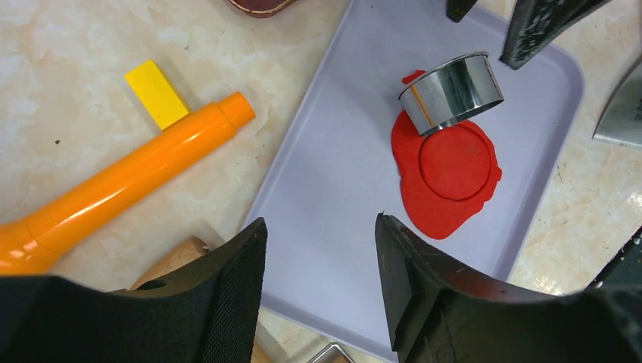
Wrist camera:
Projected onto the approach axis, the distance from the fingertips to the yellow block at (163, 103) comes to 12.0 cm.
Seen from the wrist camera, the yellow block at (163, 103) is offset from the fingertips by 12.2 cm left.
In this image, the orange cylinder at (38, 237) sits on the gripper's left.
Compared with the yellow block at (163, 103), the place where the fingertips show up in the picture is lower.
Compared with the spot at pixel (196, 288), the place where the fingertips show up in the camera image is higher.
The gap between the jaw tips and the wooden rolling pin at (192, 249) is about 13.5 cm.
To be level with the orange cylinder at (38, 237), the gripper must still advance 3.0 cm.
